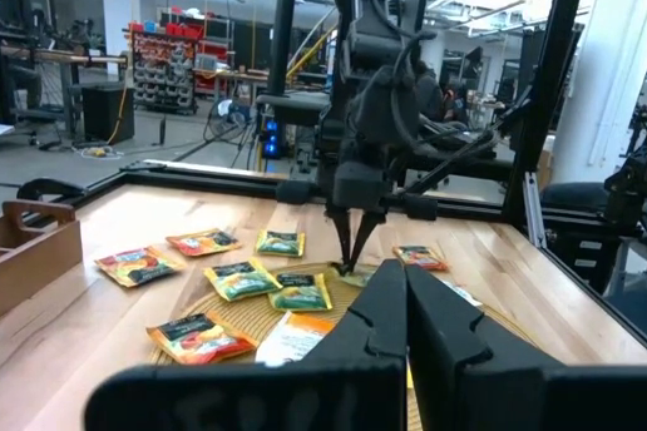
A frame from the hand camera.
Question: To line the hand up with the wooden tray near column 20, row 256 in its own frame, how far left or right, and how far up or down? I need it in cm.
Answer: left by 34.4; down by 11.6

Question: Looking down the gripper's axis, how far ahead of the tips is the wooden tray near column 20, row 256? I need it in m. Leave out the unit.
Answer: 0.245

